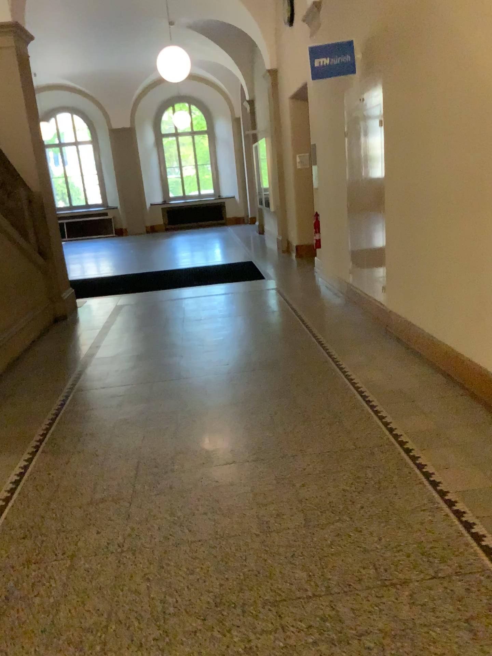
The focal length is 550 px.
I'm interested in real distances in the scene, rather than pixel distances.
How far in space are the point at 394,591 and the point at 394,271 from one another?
3.15 m

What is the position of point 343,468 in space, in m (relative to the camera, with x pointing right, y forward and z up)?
(0.50, 2.76, -0.75)

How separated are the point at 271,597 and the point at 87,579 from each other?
29.1 inches

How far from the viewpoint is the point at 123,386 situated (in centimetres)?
415

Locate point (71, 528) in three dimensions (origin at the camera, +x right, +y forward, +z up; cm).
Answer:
(-78, 247, -94)

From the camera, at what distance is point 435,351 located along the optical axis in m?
3.90

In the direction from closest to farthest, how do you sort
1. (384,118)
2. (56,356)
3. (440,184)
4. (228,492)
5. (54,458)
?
(228,492)
(54,458)
(440,184)
(384,118)
(56,356)

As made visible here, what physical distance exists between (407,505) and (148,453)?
1441mm

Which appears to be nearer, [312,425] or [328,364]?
[312,425]

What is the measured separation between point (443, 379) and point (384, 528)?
1734 mm

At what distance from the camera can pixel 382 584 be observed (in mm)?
1979

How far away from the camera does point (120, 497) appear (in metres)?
2.68

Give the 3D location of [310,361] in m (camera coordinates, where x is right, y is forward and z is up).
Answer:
(0.51, 4.32, -0.32)

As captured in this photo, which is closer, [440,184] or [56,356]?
[440,184]

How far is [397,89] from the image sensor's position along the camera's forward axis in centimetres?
419

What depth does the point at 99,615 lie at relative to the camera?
1.97 meters

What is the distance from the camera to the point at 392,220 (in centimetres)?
461

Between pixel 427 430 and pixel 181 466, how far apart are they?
1.38 meters

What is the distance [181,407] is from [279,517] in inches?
56.4

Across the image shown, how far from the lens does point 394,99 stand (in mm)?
4266

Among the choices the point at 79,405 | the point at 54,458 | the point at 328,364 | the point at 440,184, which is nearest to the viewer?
the point at 54,458

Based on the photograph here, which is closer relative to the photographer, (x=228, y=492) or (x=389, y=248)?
(x=228, y=492)

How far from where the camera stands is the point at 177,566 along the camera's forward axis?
85.4 inches
